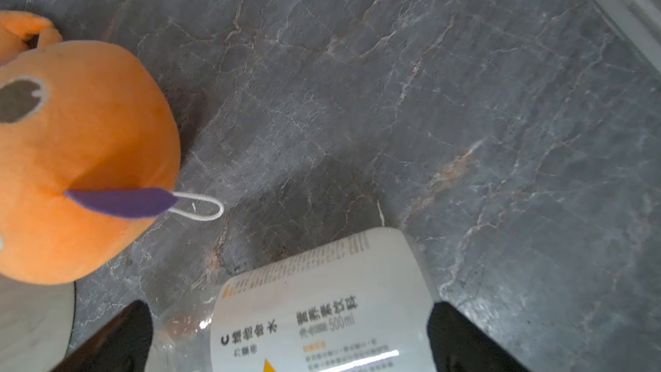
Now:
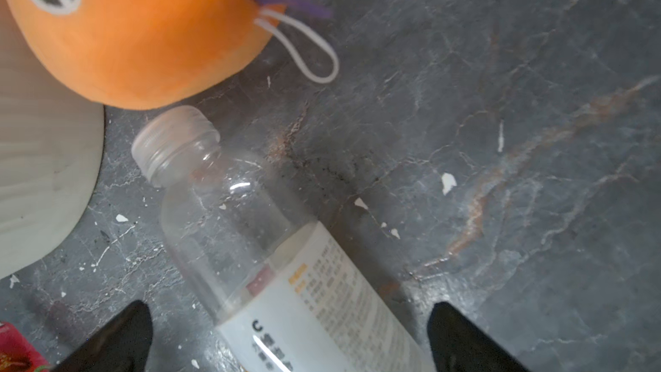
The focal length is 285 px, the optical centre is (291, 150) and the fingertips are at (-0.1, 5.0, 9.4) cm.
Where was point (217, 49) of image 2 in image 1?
[114, 232]
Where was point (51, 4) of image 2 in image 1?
out of view
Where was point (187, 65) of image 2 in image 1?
[95, 249]
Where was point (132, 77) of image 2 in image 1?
[56, 270]
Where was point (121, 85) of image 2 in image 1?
[51, 275]
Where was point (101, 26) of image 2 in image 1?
[20, 253]
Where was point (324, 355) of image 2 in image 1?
out of view
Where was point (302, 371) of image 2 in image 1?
out of view
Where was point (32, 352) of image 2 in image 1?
out of view
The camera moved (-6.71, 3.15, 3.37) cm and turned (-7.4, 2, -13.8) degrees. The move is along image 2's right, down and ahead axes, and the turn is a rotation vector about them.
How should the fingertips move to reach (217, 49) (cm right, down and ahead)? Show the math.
In image 1: (114, 232)
Lens distortion: small
With the camera's turn undone = (114, 232) rotated by (7.4, -2, 13.8) degrees = (93, 150)
Disparity in x = 93 - 217 = -124 px
Pixels from centre = 93 - 291 = -198 px
Depth = (focal length * move right - pixels from centre * move ahead) / disparity = (285 * (-6.71) - (-198) * 3.37) / (-124) = (-1912.35 - (-667.26)) / (-124) = -1245.09 / (-124) = 10.0 cm
Right of the camera: about -2.6 cm
Down from the camera: about -3.3 cm
From the fingertips = (right, down, depth) - fingertips = (-2.6, -3.3, 10.0) - (-0.1, 5.0, 9.4) = (-2.5, -8.3, 0.6) cm
Between the fingers? no
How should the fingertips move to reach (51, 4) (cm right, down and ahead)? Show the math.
In image 1: out of view, so can't triangulate
Depth: about 8.4 cm
Right of the camera: about -7.1 cm
Down from the camera: about -4.1 cm
From the fingertips = (right, down, depth) - fingertips = (-7.1, -4.1, 8.4) - (-0.1, 5.0, 9.4) = (-7.0, -9.1, -1.0) cm
Between the fingers? no
